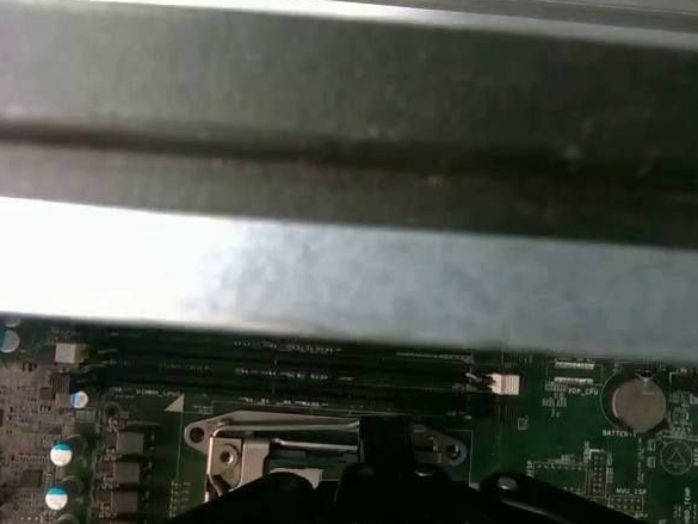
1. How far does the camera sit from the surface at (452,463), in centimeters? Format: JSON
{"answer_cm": 17.3}
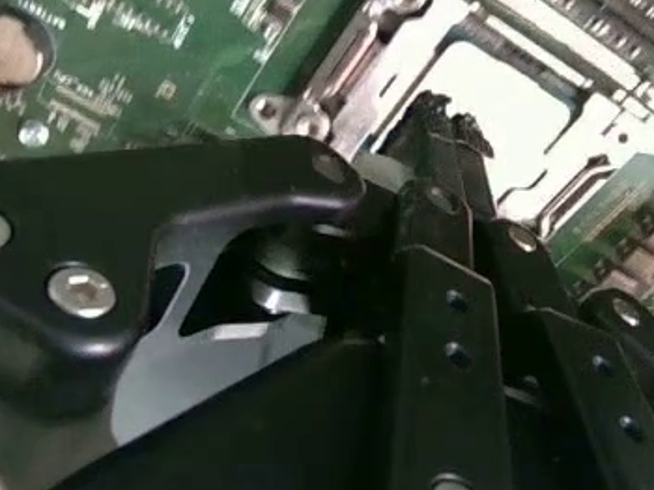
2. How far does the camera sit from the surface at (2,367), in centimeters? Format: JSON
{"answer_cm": 7.0}
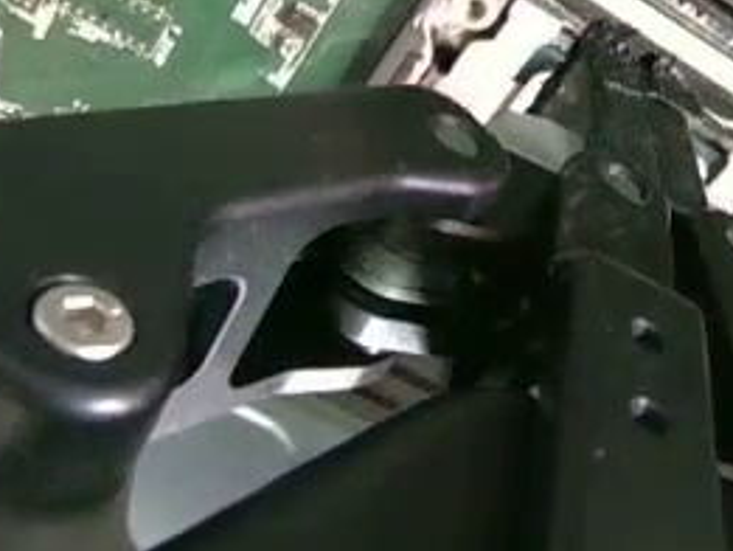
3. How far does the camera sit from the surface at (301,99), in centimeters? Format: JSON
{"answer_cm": 10.4}
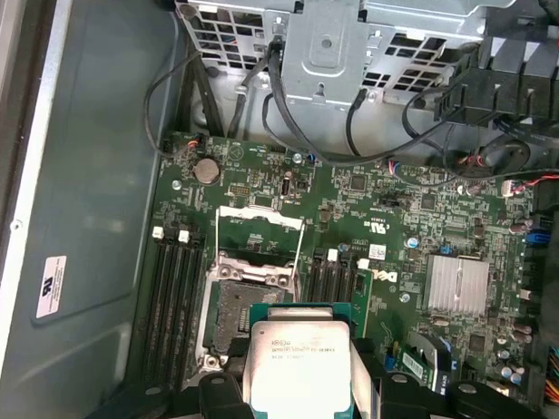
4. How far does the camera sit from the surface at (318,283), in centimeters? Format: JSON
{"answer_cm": 28.2}
